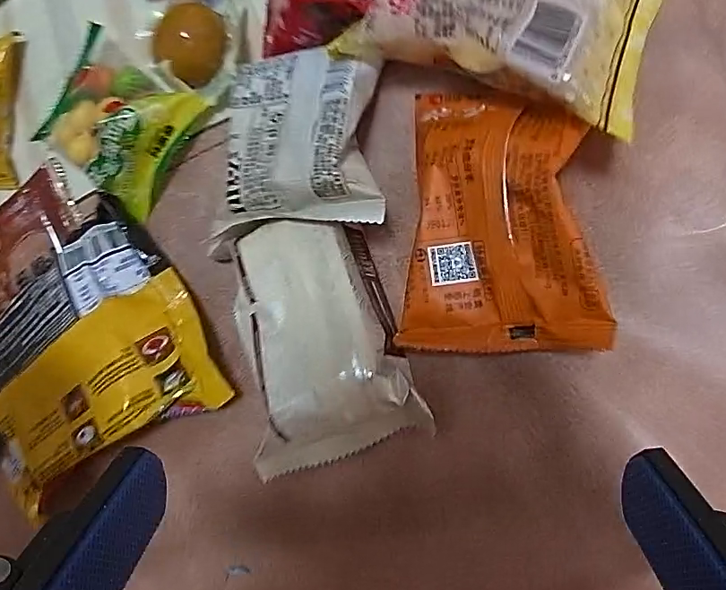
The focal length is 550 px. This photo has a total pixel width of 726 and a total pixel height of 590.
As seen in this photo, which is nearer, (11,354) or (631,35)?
(631,35)

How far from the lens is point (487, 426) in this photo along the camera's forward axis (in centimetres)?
21.4

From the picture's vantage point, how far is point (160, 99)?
222mm

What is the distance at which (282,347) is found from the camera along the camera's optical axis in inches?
8.14

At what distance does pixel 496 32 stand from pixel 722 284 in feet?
0.426

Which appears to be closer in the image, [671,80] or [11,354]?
[671,80]

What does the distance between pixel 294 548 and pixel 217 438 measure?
0.197ft

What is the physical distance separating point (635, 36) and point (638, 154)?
0.157 feet

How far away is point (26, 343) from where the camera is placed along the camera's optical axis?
241mm

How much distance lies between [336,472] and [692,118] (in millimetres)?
208

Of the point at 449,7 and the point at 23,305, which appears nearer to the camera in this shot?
the point at 449,7

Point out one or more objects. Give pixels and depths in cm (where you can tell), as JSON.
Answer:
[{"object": "noodle packet", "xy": [101, 348], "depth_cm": 23.1}, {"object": "flat packet", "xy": [499, 241]}, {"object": "clear bag", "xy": [512, 34]}, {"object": "smaller sachet", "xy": [10, 241], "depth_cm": 24.1}, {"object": "round sweet", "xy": [190, 42], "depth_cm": 21.0}]

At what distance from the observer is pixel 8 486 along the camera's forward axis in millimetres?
251

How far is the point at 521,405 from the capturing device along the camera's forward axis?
0.693 feet

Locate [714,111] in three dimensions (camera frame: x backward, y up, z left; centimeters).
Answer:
(-18.2, 7.4, -14.0)

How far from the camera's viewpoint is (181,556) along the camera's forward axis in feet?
0.786

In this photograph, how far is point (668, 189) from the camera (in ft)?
0.637

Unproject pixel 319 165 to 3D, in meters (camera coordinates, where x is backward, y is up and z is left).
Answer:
(-0.202, 0.048, 0.016)
